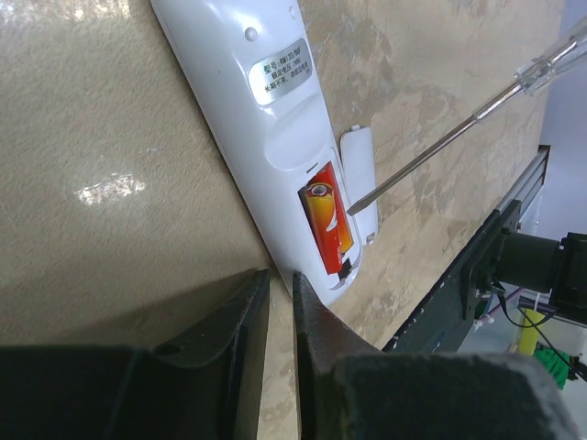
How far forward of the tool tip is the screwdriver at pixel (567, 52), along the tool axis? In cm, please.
2.1

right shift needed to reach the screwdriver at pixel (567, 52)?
Yep.

